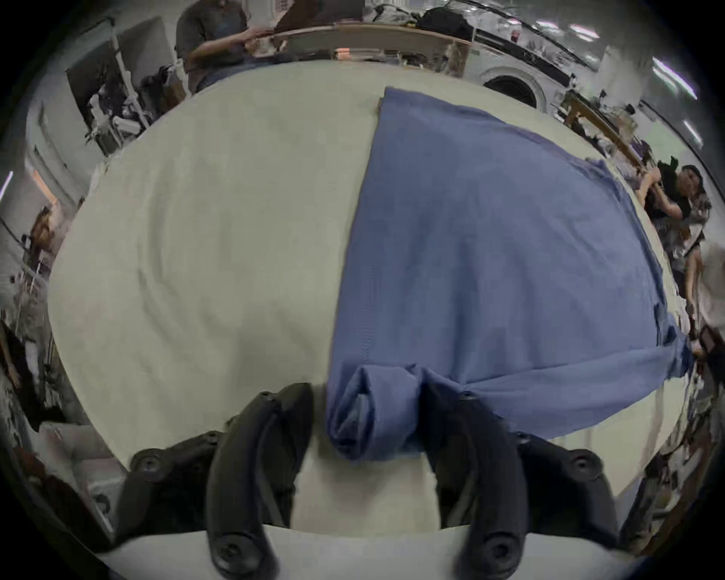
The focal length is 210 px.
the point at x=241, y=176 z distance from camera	16 centimetres
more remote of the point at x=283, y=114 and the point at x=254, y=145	The point at x=283, y=114
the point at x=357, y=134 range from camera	19 centimetres
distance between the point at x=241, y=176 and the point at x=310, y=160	7 centimetres
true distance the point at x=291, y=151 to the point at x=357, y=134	7 centimetres
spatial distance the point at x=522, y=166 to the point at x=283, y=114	31 centimetres
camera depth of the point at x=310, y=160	17 centimetres
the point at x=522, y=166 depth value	19 centimetres
